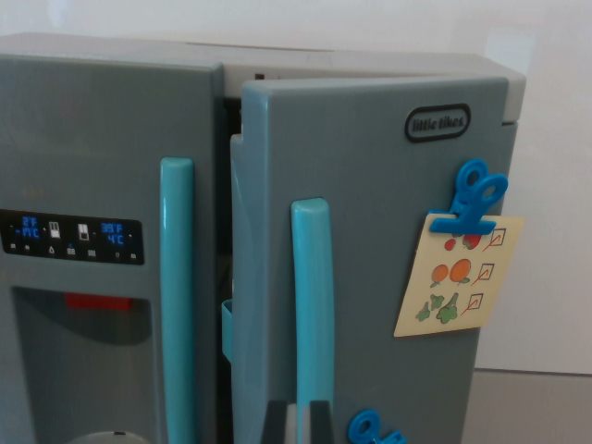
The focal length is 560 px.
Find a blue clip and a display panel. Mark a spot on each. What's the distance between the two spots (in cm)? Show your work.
Blue clip: pixel (474, 199), depth ≈ 31.1 cm
Display panel: pixel (71, 239), depth ≈ 32.7 cm
Offset across the image ≈ 22.8 cm
Depth offset = 32.7 − 31.1 = 1.6 cm
Total distance = √(offset across the image² + depth offset²) = √(22.8² + 1.6²) = 22.9 cm
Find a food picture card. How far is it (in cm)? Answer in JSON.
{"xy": [458, 277], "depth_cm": 33.5}
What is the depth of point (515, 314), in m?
0.68
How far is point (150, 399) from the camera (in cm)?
40.4
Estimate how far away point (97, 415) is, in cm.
41.2
